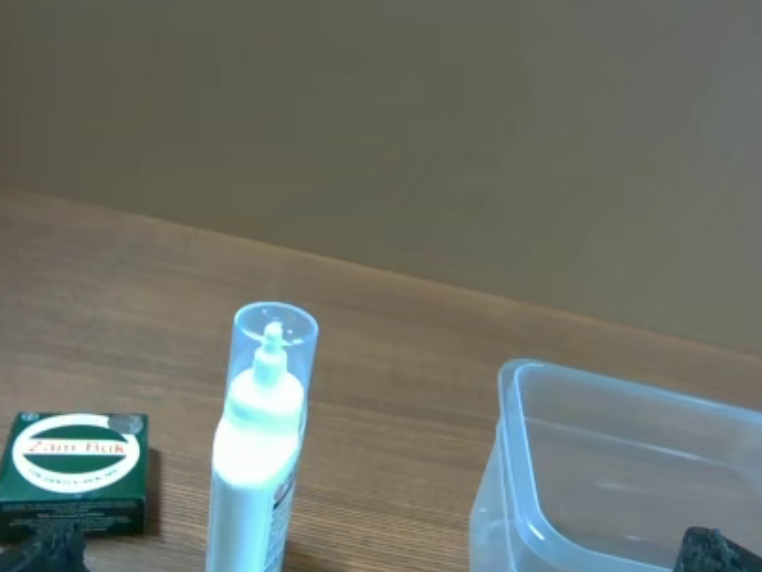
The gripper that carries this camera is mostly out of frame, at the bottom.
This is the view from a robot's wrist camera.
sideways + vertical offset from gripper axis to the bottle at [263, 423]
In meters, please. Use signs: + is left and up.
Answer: [0.041, -0.046]
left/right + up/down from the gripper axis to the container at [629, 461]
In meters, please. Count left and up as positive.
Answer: [-0.132, -0.130]
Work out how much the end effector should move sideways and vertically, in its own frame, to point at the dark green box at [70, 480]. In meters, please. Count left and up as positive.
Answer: [0.141, -0.105]
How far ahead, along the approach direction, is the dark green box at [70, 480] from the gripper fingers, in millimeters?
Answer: 149
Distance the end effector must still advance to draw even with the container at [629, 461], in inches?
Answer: 7.7
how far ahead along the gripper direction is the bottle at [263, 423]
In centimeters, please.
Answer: 10.6
